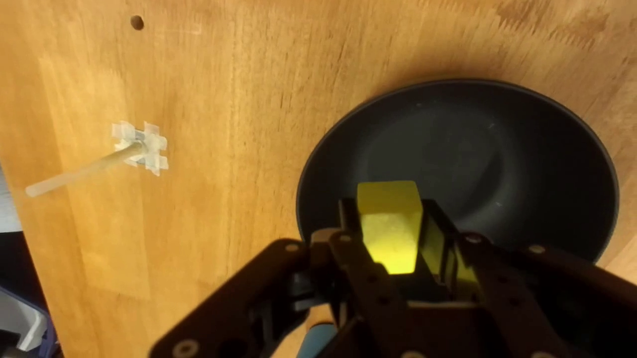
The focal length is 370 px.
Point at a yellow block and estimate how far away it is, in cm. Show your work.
Position in the image: (388, 199)
Edges: (388, 182), (393, 273)
Size in the image = sqrt((393 - 388)^2 + (273 - 182)^2) = 91 px
Real size: about 4.1 cm
Depth = focal length * real size / size in the image = 370 * 4.1 / 91 = 16.7 cm
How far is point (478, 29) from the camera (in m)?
0.21
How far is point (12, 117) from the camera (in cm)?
31.5
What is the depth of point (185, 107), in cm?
27.8
